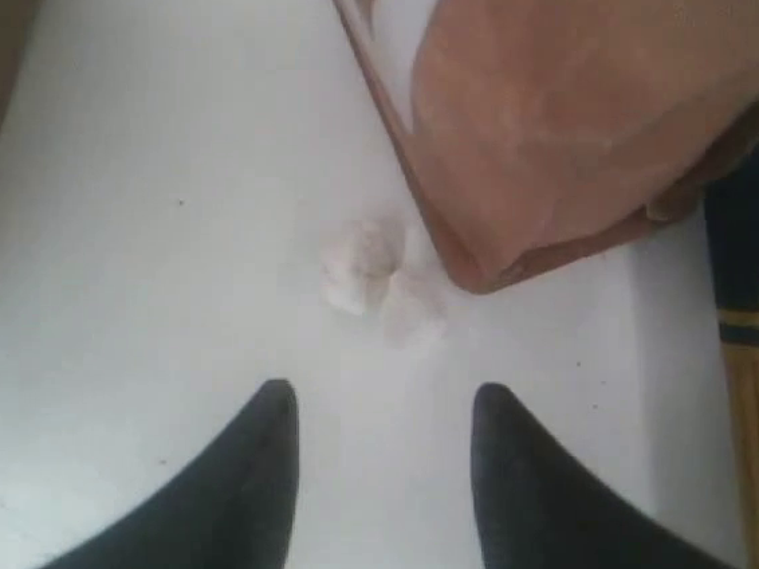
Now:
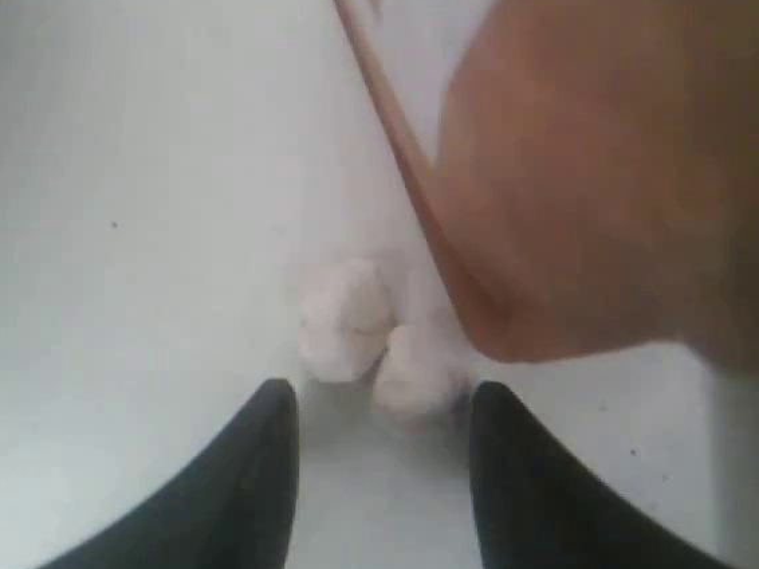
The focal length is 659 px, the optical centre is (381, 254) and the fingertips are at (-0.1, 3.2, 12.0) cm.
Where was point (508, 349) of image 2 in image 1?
[481, 284]
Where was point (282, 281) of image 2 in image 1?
[308, 241]
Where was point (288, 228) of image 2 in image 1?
[311, 200]
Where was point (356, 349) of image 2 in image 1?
[366, 290]
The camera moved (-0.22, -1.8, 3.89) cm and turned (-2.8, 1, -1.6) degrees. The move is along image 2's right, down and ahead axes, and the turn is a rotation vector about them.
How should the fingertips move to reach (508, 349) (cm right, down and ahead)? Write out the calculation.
Match in image 1: (481, 284)
Lens distortion: small
With the camera's turn undone = (481, 284) rotated by (2.8, -1, 1.6) degrees = (469, 254)
Shift in y = 254 - 349 = -95 px
Pixels from centre = 254 - 254 = 0 px
Depth = (focal length * move down - pixels from centre * move ahead) / shift = (659 * (-1.8) - 0 * 3.89) / (-95) = (-1186.2 - 0) / (-95) = -1186.2 / (-95) = 12.5 cm
Right of the camera = (x - centre x) * depth / focal length = (508 - 381) * 12.5 / 659 = 2.4 cm
Down from the camera = (y - centre y) * depth / focal length = (349 - 254) * 12.5 / 659 = 1.8 cm
Offset = (right, down, depth) - fingertips = (2.4, 1.8, 12.5) - (-0.1, 3.2, 12.0) = (2.5, -1.4, 0.5) cm
Between the fingers? maybe
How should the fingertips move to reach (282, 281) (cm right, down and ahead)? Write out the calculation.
Match in image 1: (308, 241)
Lens distortion: small
With the camera's turn undone = (308, 241) rotated by (2.8, -1, 1.6) degrees = (297, 206)
Shift in y = 206 - 281 = -75 px
Pixels from centre = 206 - 254 = -48 px
Depth = (focal length * move down - pixels from centre * move ahead) / shift = (659 * (-1.8) - (-48) * 3.89) / (-75) = (-1186.2 - (-186.72)) / (-75) = -999.48 / (-75) = 13.3 cm
Right of the camera = (x - centre x) * depth / focal length = (282 - 381) * 13.3 / 659 = -2.0 cm
Down from the camera = (y - centre y) * depth / focal length = (281 - 254) * 13.3 / 659 = 0.5 cm
Offset = (right, down, depth) - fingertips = (-2.0, 0.5, 13.3) - (-0.1, 3.2, 12.0) = (-1.9, -2.7, 1.3) cm
Between the fingers? no
